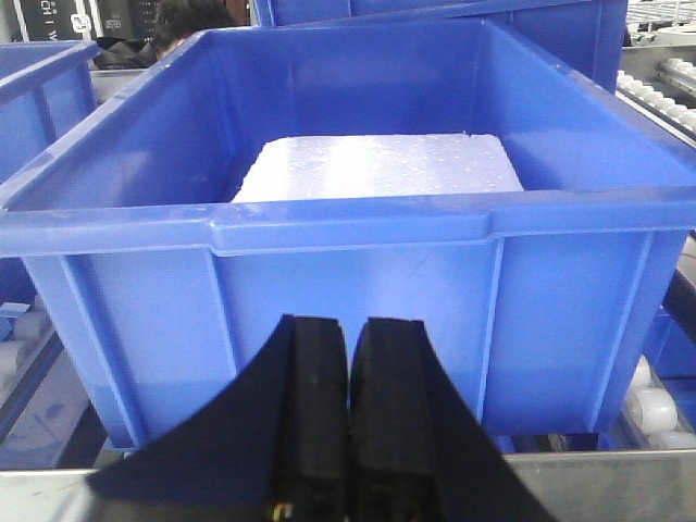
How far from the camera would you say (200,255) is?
25.9cm

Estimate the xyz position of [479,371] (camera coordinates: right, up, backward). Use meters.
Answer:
(0.080, -0.074, -0.298)

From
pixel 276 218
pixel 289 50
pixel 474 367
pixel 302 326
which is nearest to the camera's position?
pixel 302 326

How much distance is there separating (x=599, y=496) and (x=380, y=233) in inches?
7.93

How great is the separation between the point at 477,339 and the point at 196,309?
15.1 centimetres

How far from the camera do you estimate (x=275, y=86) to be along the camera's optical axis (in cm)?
66.9

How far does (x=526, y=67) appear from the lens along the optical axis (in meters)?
0.48

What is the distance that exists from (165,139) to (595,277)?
13.83 inches

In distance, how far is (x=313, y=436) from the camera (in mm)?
79

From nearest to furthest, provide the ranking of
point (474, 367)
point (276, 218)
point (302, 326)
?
point (302, 326) < point (276, 218) < point (474, 367)

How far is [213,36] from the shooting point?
65.0 cm

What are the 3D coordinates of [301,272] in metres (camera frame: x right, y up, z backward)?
(-0.017, -0.018, -0.267)

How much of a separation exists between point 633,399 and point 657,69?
107.8cm

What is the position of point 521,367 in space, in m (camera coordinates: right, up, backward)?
(0.104, -0.073, -0.301)

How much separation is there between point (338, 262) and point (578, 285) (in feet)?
0.40

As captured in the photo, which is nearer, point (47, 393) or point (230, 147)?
point (47, 393)

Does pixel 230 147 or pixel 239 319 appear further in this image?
pixel 230 147

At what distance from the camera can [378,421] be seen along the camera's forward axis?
0.08m

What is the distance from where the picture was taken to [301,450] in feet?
0.25

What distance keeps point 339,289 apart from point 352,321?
23mm

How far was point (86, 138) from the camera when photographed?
328 mm

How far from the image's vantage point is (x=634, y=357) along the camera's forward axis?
29.7 cm

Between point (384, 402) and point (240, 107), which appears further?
point (240, 107)
